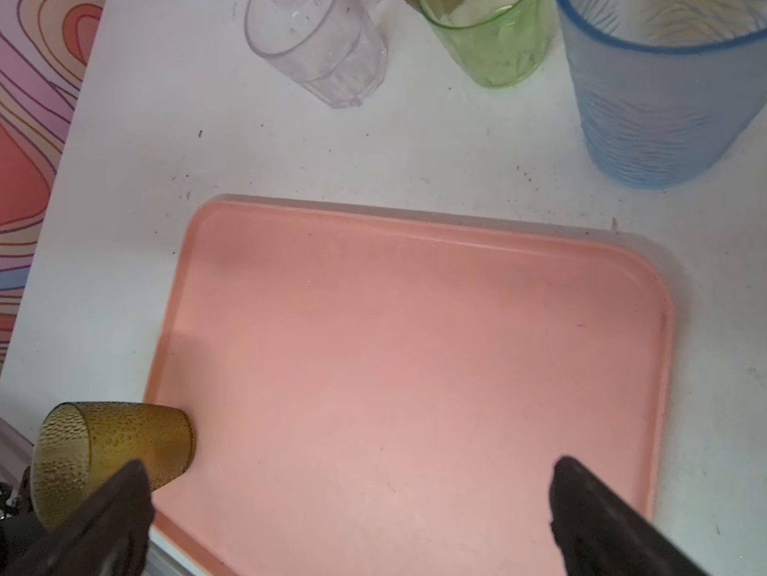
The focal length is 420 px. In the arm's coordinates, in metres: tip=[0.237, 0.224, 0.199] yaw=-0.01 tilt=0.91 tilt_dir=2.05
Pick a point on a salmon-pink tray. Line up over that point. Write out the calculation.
Salmon-pink tray: pixel (390, 364)
Where the gripper would land: (500, 419)
Gap right in the image ≈ -0.069 m
Gap up in the image ≈ 0.031 m
Image right, in the arm's axes = (cos(yaw), sin(yaw)) = (cos(-0.01), sin(-0.01)) = (1.000, -0.010)
Image up, in the arm's axes = (-sin(yaw), cos(yaw)) = (0.010, 1.000)
Move = gap right * image right + gap up * image up = -0.069 * (1.000, -0.010) + 0.031 * (0.010, 1.000) = (-0.069, 0.032) m
Goal = tip + move = (0.237, 0.224) + (-0.069, 0.032) = (0.168, 0.256) m
Distance to move = sqrt((-0.069)^2 + 0.032^2) = 0.076 m
Lined up already (within 0.02 m)? 0.076 >= 0.02, so no
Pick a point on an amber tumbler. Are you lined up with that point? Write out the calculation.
Amber tumbler: pixel (90, 435)
Where the gripper would land: (500, 419)
Gap right in the image ≈ -0.249 m
Gap up in the image ≈ -0.009 m
Image right, in the arm's axes = (cos(yaw), sin(yaw)) = (cos(-0.01), sin(-0.01)) = (1.000, -0.010)
Image up, in the arm's axes = (-sin(yaw), cos(yaw)) = (0.010, 1.000)
Move = gap right * image right + gap up * image up = -0.249 * (1.000, -0.010) + (-0.009) * (0.010, 1.000) = (-0.249, -0.007) m
Goal = tip + move = (0.237, 0.224) + (-0.249, -0.007) = (-0.012, 0.217) m
Distance to move = sqrt((-0.249)^2 + (-0.007)^2) = 0.249 m
Lined up (within 0.02 m)? 0.249 >= 0.02, so no
